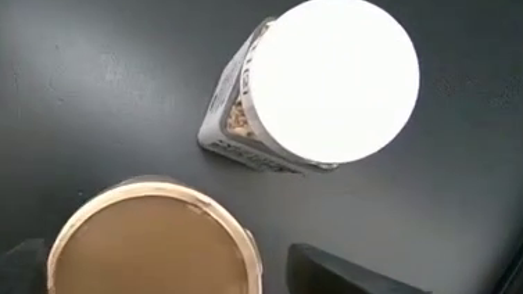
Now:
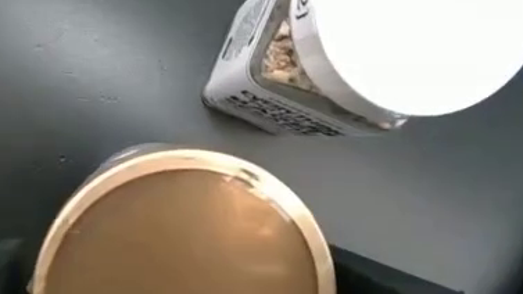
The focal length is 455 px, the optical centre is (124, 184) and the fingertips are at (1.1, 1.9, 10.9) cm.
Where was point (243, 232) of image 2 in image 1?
[195, 244]
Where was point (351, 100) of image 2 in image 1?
[283, 152]
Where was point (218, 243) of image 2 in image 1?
[178, 252]
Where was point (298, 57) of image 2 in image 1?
[247, 120]
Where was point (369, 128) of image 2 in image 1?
[315, 169]
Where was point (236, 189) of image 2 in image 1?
[191, 212]
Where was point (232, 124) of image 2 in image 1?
[222, 162]
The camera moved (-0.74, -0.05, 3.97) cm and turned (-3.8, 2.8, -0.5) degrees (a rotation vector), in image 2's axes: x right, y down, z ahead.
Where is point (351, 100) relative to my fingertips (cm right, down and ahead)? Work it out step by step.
In image 1: (283, 152)
Lens distortion: small
Without the rotation = (283, 152) rotated by (3.8, -2.8, 0.5) degrees = (260, 124)
Disparity in x = 260 - 351 = -91 px
Pixels from centre = 260 - 124 = 136 px
Depth = (focal length * move right - pixels from centre * move ahead) / disparity = (455 * (-0.74) - 136 * 3.97) / (-91) = (-336.7 - 539.92) / (-91) = -876.62 / (-91) = 9.6 cm
Right of the camera = (x - centre x) * depth / focal length = (351 - 124) * 9.6 / 455 = 4.8 cm
Down from the camera = (y - centre y) * depth / focal length = (100 - 184) * 9.6 / 455 = -1.8 cm
From the fingertips = (right, down, depth) - fingertips = (4.8, -1.8, 9.6) - (1.1, 1.9, 10.9) = (3.7, -3.7, -1.3) cm
Between the fingers? no
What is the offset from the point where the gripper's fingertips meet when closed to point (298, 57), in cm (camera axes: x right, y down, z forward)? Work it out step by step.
In image 1: (247, 120)
Lens distortion: small
Without the rotation = (247, 120) rotated by (3.8, -2.8, 0.5) degrees = (225, 91)
Disparity in x = 225 - 298 = -73 px
Pixels from centre = 225 - 124 = 101 px
Depth = (focal length * move right - pixels from centre * move ahead) / disparity = (455 * (-0.74) - 101 * 3.97) / (-73) = (-336.7 - 400.97) / (-73) = -737.67 / (-73) = 10.1 cm
Right of the camera = (x - centre x) * depth / focal length = (298 - 124) * 10.1 / 455 = 3.9 cm
Down from the camera = (y - centre y) * depth / focal length = (57 - 184) * 10.1 / 455 = -2.8 cm
From the fingertips = (right, down, depth) - fingertips = (3.9, -2.8, 10.1) - (1.1, 1.9, 10.9) = (2.8, -4.7, -0.8) cm
Between the fingers? no
